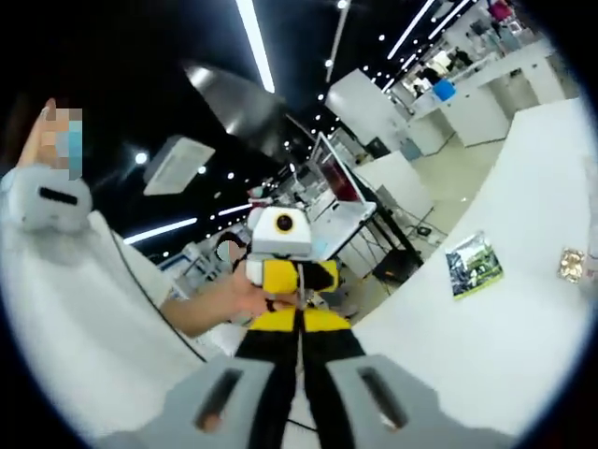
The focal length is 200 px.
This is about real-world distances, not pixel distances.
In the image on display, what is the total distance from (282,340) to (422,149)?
389.9cm

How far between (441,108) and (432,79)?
2225 mm

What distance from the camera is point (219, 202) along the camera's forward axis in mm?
5196

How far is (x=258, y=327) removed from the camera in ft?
0.292

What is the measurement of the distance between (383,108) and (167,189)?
450.8 centimetres

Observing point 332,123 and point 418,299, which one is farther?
point 332,123

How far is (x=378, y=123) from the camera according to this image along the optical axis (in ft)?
11.980

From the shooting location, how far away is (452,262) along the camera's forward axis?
34.1 centimetres

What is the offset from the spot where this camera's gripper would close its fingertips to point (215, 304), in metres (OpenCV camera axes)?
(-0.156, 0.086, 0.163)

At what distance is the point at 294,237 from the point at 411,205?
1923 millimetres

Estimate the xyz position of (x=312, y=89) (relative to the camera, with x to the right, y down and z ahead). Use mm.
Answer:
(270, -2924, 3601)

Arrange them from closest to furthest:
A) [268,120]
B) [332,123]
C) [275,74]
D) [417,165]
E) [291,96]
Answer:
[268,120] → [275,74] → [417,165] → [291,96] → [332,123]

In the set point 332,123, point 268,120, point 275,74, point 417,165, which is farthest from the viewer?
point 332,123

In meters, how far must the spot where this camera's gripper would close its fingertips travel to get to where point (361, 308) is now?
1.715

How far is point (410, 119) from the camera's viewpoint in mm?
2766

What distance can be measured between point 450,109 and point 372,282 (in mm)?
2435

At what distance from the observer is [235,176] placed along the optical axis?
4.756 metres

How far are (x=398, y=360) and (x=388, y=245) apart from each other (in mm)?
1762

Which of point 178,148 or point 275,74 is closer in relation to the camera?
point 178,148

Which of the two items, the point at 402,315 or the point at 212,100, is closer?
the point at 402,315

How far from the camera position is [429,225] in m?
1.658

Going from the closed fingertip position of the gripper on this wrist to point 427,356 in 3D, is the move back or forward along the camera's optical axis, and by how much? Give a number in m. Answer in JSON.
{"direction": "forward", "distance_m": 0.094}

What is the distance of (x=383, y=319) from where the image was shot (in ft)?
1.278

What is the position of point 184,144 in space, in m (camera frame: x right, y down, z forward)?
(-1.436, -0.960, 1.984)

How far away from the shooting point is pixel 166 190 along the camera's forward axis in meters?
2.438

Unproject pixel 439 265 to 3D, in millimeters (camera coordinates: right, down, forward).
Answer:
(334, 104, 374)

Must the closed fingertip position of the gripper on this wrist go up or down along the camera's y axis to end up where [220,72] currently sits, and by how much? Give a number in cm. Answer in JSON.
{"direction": "up", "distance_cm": 40.2}
